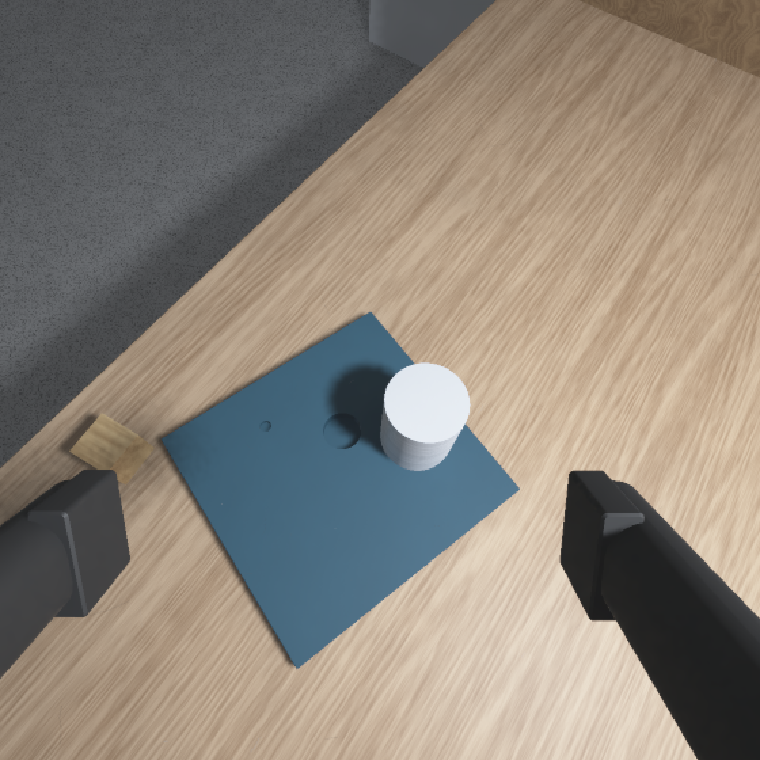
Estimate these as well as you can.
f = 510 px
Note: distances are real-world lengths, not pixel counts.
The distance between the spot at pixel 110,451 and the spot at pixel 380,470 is 181 millimeters.
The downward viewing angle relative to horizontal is 66 degrees.
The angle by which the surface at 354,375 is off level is 0 degrees.
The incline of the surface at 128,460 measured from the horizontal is 89 degrees.
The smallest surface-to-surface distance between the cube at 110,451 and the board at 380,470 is 8 millimeters.
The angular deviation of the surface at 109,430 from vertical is 90 degrees.
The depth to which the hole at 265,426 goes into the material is 4 millimeters.
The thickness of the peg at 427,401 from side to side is 52 millimeters.
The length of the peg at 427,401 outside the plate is 66 millimeters.
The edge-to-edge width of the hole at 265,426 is 9 millimeters.
